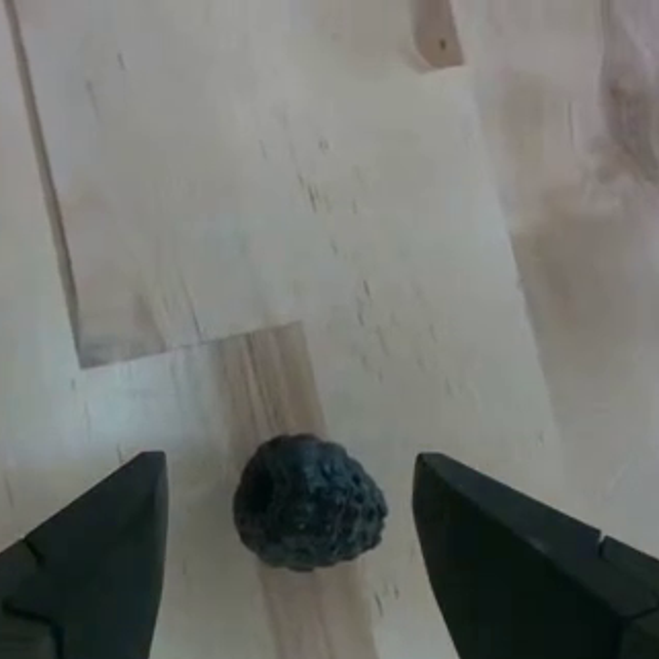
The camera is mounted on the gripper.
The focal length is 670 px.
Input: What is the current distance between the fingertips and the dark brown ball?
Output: 0.4 centimetres
